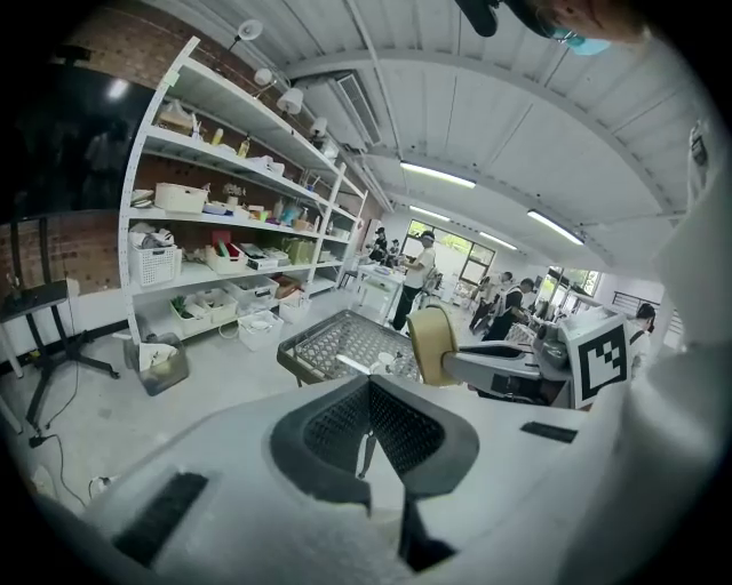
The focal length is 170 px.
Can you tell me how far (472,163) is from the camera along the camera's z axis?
6.754 feet

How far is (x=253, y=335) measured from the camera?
1.207m

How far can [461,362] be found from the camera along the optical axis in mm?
159

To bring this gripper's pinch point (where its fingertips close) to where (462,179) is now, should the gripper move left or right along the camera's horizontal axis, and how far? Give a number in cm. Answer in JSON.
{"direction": "right", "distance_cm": 140.6}

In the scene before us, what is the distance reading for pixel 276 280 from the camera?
2.166m

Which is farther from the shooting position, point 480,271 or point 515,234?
point 480,271

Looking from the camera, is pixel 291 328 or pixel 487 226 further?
pixel 487 226

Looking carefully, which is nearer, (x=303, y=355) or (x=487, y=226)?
(x=303, y=355)

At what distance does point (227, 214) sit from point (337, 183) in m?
1.421

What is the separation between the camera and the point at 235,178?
1296 millimetres

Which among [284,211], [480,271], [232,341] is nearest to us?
[232,341]

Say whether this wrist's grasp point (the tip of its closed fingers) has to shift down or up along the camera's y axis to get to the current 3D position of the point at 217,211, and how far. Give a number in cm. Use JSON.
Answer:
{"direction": "up", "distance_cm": 59.9}

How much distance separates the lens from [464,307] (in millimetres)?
5616

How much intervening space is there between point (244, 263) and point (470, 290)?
20.824 feet

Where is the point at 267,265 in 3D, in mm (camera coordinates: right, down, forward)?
(-907, -248, 1455)

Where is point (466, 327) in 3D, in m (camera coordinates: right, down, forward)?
(2.391, 0.833, 3.743)

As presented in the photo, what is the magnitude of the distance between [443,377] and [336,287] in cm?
325.0

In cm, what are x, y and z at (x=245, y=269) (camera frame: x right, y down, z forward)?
(-103.9, -20.3, 131.0)

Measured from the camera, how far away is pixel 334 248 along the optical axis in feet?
10.525

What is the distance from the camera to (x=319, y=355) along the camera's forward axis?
68.7 centimetres

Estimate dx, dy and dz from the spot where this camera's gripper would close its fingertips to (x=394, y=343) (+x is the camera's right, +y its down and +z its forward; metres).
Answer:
(0.155, 0.241, 0.857)

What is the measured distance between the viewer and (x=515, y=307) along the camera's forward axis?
1.940 meters

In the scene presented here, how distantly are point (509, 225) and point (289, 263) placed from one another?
4.900m

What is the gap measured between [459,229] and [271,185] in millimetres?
5644

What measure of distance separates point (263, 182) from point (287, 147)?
0.448 metres

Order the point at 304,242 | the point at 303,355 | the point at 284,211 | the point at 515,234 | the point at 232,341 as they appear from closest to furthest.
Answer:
the point at 303,355 → the point at 232,341 → the point at 284,211 → the point at 304,242 → the point at 515,234

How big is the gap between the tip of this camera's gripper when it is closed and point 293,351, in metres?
0.660
